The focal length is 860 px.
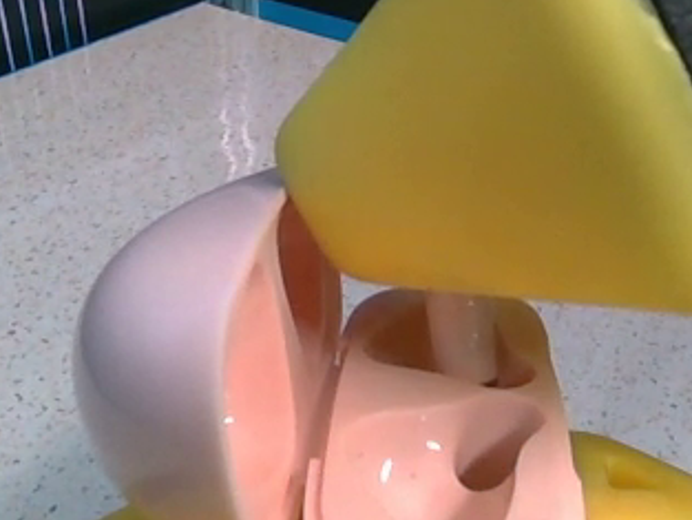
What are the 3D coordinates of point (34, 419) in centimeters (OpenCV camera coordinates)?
(-13.1, 6.7, 38.8)

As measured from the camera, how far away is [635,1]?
0.161 ft

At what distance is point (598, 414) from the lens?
390mm

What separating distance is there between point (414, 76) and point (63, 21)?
73.5 centimetres

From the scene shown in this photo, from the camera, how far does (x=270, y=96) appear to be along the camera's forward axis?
0.66 meters

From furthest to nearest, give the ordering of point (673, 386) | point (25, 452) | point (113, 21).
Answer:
point (113, 21)
point (673, 386)
point (25, 452)

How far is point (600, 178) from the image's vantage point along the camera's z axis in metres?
0.06

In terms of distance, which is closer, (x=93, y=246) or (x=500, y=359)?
(x=500, y=359)

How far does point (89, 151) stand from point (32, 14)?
7.71 inches

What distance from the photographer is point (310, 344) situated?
74 mm

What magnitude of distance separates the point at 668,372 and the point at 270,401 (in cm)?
38.6

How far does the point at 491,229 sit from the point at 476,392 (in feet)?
0.05

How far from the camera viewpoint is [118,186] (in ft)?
1.78

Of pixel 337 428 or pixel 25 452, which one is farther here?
pixel 25 452

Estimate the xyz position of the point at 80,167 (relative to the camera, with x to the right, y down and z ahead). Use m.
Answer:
(-0.167, -0.060, 0.561)

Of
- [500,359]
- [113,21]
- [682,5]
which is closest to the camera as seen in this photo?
[682,5]

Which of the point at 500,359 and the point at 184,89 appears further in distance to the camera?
the point at 184,89

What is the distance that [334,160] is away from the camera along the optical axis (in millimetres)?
71

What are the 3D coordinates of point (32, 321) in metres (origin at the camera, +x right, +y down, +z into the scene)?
(-0.151, 0.029, 0.439)

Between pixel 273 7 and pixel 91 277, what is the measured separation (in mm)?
463

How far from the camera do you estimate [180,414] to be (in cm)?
5.6

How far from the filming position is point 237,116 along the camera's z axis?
62.5cm

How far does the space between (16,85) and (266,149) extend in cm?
21.2
